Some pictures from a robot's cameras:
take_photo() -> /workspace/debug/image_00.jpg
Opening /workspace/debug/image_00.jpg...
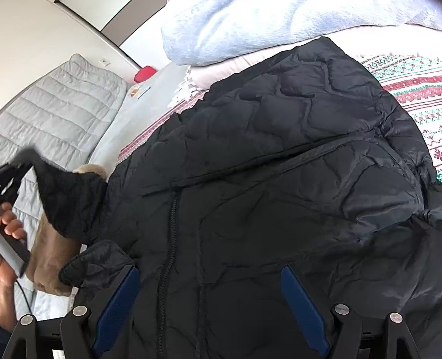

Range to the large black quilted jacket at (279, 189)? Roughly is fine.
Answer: 18 cm, roughly.
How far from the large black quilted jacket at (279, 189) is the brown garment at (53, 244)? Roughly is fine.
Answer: Best guess: 66 cm.
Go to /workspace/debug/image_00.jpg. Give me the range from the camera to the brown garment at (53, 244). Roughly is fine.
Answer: 48 cm, roughly.
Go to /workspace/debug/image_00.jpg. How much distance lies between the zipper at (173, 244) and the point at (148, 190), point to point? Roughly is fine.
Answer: I get 13 cm.
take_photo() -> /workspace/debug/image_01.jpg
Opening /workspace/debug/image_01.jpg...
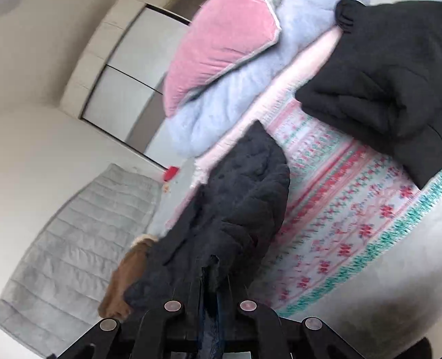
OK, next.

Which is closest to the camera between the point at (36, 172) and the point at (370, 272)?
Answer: The point at (370, 272) is the nearer one.
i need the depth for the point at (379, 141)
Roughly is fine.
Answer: Its depth is about 17 cm.
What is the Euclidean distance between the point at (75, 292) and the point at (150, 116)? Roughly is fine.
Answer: I'd say 214 cm.
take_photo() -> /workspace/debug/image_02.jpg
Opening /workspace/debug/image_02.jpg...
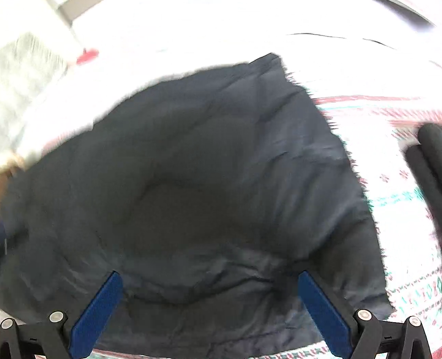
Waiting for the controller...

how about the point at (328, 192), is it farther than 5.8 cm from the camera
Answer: yes
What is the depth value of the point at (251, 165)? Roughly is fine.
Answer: About 16 cm from the camera.
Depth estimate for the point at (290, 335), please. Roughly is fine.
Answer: The camera is 12 cm from the point at (290, 335).
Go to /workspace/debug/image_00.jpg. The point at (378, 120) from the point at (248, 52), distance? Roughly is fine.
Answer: Somewhere around 30 cm.
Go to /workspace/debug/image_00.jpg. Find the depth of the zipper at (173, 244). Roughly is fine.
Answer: Looks like 25 cm.
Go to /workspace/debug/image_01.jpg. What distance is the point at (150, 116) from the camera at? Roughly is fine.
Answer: Roughly 242 cm from the viewpoint.
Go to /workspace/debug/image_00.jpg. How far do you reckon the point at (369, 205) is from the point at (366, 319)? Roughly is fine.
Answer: It's about 9 cm.
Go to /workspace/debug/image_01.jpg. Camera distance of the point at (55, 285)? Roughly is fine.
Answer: The point at (55, 285) sits about 72 cm away.
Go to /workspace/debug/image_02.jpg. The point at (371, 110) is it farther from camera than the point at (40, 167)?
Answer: no
